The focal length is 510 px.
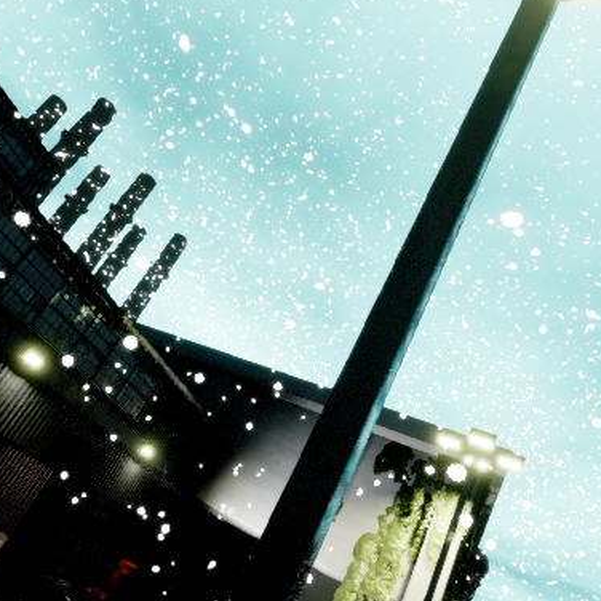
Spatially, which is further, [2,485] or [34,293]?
[2,485]

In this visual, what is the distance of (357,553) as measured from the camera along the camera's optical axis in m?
16.6

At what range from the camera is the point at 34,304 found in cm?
1133

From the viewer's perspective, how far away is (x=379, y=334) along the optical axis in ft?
7.37

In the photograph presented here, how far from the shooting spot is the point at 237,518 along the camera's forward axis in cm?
1809

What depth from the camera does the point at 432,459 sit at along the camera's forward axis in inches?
713

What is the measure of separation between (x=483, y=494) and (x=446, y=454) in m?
1.82

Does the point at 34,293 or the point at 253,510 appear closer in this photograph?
the point at 34,293

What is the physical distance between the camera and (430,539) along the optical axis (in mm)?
15959

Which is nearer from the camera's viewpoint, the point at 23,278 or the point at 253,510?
the point at 23,278

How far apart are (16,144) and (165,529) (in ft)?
34.9

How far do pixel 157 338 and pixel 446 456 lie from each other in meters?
13.1

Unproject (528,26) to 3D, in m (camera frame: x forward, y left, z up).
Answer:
(3.35, -1.34, 1.60)

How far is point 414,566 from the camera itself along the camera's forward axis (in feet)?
51.6

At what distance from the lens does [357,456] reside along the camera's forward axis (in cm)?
205

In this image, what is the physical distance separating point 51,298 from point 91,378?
2.75 metres

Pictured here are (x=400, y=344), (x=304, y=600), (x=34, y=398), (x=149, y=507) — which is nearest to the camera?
(x=400, y=344)

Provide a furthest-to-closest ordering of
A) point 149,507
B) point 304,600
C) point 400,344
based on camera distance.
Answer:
point 304,600
point 149,507
point 400,344

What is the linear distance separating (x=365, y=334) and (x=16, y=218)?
17.2 feet

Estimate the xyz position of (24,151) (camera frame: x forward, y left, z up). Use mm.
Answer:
(13586, 7447, 3940)

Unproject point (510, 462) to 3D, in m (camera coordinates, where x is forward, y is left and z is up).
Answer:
(15.25, -6.13, -4.87)

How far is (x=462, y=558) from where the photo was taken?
1650cm

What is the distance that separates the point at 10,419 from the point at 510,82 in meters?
12.0
